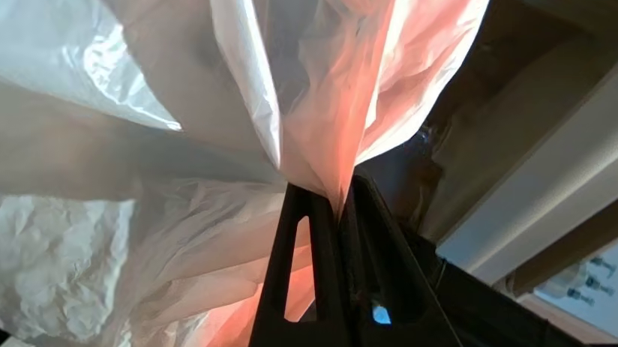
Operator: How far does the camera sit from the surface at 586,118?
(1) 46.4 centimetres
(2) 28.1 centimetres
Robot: 1
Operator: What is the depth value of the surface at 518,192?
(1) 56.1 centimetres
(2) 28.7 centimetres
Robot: 1
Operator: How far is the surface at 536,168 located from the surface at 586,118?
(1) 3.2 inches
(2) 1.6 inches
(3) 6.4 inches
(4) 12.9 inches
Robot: 1
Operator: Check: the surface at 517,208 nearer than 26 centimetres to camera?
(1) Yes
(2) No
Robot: 2
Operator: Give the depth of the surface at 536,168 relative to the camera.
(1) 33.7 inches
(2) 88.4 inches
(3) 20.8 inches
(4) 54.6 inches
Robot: 3
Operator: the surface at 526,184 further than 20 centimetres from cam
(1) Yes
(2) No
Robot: 1
